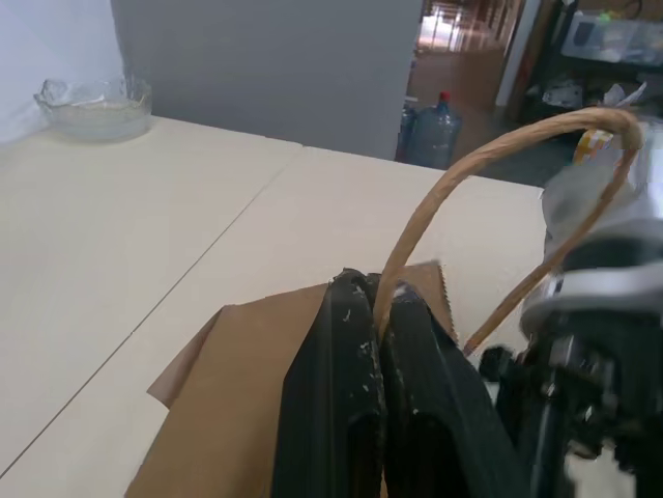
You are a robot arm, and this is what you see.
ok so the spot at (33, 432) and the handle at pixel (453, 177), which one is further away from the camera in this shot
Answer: spot at (33, 432)
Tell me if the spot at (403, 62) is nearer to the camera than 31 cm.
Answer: No.
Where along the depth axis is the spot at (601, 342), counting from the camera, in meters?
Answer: 0.137
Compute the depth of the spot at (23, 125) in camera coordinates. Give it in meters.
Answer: 0.632
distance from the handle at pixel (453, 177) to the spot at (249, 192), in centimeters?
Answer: 49.3
